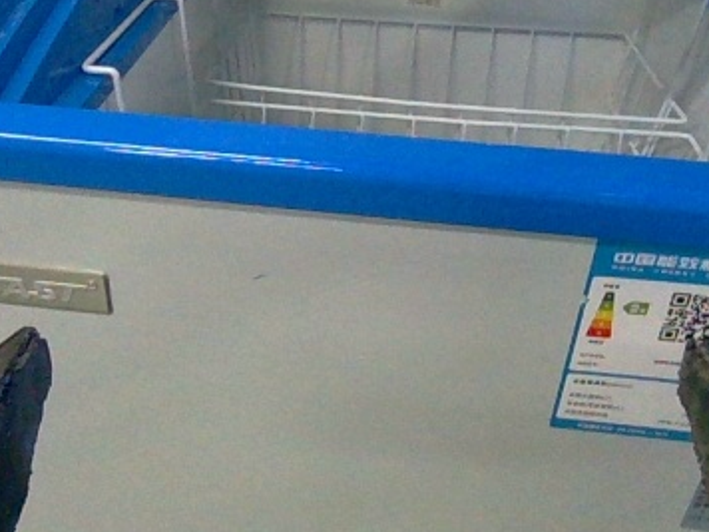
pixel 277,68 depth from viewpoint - 83.5 cm
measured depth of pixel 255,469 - 41.9 cm
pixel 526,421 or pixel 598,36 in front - pixel 526,421
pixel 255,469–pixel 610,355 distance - 18.6 cm
